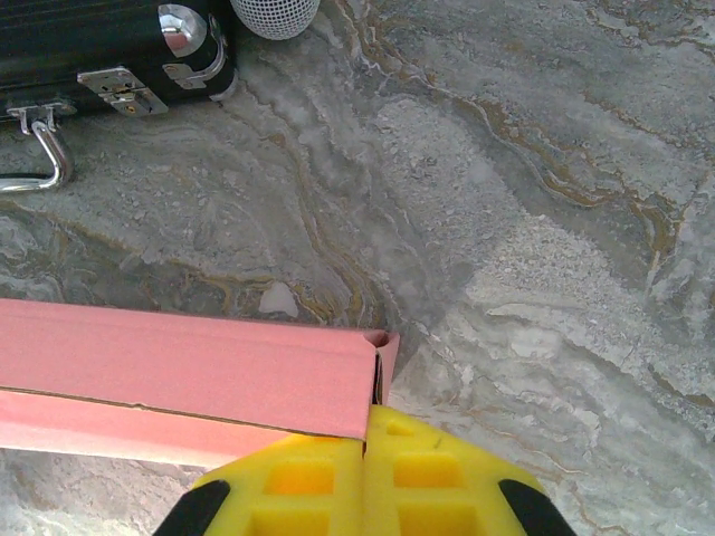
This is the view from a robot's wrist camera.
Would getting the box at (101, 380) to the latched case at (135, 58) involve moving it closer to the camera or farther from the camera?
farther
In the image, should the box at (101, 380) move up or down to reach the latched case at (135, 58)?
up
Tell me: right or left, which direction moves the gripper away from the box at (101, 380)?
right
